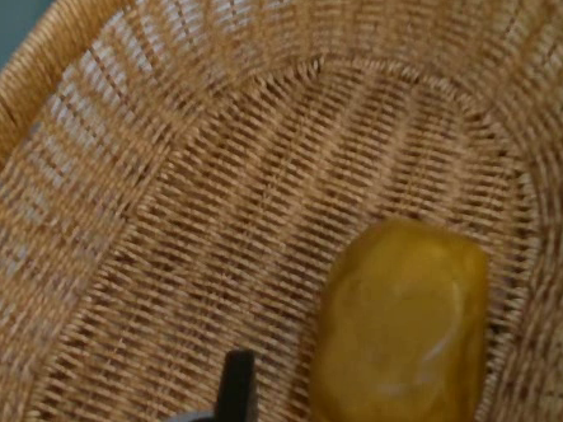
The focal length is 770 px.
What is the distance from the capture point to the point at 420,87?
0.36 metres

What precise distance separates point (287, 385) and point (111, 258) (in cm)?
9.7

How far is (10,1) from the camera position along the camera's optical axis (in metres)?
0.64

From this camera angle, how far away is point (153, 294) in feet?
1.07

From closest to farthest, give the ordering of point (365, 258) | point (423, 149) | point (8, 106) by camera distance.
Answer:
1. point (365, 258)
2. point (8, 106)
3. point (423, 149)

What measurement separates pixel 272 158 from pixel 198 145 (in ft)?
0.12

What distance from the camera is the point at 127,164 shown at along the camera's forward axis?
35.4cm

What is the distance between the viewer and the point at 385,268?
0.27 m

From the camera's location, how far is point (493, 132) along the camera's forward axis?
1.142 feet

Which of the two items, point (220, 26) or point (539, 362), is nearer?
point (539, 362)

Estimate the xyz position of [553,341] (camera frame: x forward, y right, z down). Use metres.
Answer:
(0.294, 0.104, 0.050)

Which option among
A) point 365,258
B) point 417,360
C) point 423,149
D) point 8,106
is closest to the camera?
point 417,360

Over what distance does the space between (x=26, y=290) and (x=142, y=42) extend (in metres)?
0.12

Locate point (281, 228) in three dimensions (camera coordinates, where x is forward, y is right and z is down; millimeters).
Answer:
(338, 0, 8)

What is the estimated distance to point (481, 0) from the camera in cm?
35.0

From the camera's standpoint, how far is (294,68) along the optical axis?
37.8 centimetres

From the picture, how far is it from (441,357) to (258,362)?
0.09 meters

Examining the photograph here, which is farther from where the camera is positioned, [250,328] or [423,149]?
[423,149]

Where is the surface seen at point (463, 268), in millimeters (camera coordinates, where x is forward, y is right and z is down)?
(267, 63, 20)

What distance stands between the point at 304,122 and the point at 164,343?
122mm

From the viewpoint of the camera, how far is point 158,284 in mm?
329

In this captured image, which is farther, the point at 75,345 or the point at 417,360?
the point at 75,345

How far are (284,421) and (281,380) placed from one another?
0.02 meters
